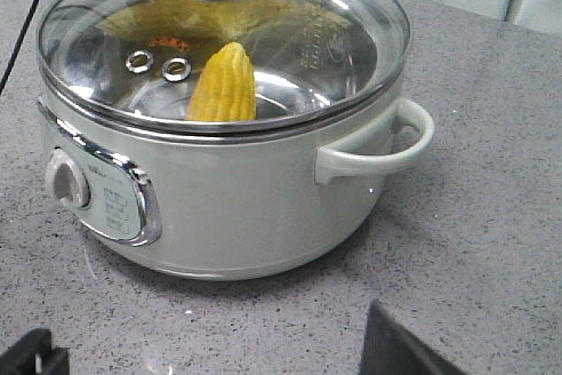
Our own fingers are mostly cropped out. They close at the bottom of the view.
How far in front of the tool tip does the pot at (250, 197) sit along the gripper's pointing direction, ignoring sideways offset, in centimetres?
Close to 20.2 cm.
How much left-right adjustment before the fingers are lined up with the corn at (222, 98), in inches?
From here, 0.4 in right.
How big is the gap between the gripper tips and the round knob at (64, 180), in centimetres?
Approximately 25.5 cm.
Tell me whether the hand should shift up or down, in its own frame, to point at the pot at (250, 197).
It's down.
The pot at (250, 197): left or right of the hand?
Right, as far as I can tell.
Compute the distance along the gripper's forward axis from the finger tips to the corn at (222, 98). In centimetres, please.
Approximately 30.1 cm.
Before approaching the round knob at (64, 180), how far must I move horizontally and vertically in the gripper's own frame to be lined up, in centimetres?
You'd move 8.9 cm left and 3.4 cm down.
